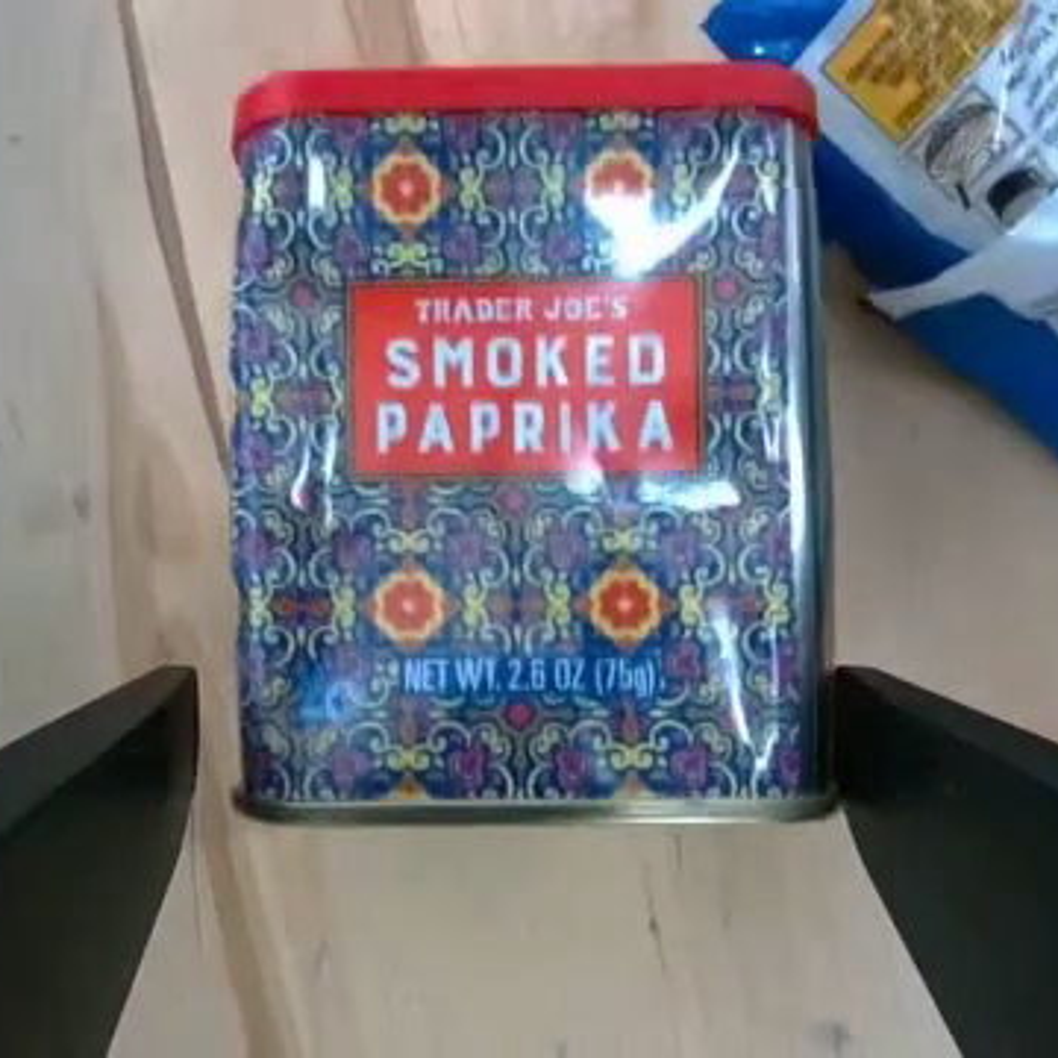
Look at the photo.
**Question:** Determine whether the patterned smoked paprika tin is narrower than 9 centimeters.
**Answer:** Yes

**Question:** What's the distance between the red lid at (x=756, y=86) and the patterned smoked paprika tin at (x=533, y=483)?
**Answer:** ~4.7 centimeters

